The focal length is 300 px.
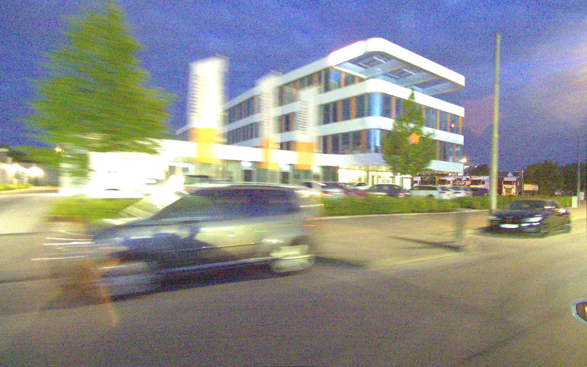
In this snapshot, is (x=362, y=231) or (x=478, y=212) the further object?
(x=478, y=212)

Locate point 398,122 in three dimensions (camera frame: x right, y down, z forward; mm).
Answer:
(8523, -5022, 25029)

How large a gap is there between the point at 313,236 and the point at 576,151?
68.7 meters

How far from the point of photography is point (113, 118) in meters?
11.4

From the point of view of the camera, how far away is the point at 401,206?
1721 cm

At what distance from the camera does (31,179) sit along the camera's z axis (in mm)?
60821

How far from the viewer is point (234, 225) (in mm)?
4936

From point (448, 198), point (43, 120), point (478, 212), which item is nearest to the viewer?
point (43, 120)

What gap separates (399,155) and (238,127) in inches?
1230

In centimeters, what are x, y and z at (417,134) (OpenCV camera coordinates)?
(943, -383, 2340)

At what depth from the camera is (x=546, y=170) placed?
170 feet

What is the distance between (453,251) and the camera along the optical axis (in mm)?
8013

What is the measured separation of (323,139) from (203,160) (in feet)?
79.5

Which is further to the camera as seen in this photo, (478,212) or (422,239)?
(478,212)

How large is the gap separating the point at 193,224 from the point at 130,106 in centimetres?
1008

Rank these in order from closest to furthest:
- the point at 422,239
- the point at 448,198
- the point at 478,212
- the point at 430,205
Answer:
the point at 422,239 < the point at 430,205 < the point at 478,212 < the point at 448,198

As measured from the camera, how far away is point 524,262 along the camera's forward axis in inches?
275

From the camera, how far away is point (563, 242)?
9918 mm

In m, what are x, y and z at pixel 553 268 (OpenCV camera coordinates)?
(5.53, 1.70, 6.45)

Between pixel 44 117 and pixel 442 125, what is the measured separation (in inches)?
1484

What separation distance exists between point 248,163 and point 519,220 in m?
21.8

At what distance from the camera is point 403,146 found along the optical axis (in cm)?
2274

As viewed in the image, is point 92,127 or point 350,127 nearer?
point 92,127
